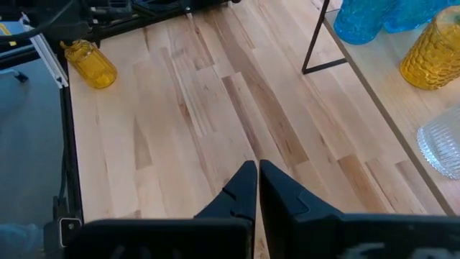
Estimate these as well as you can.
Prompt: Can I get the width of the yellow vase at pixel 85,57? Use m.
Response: 0.057 m.

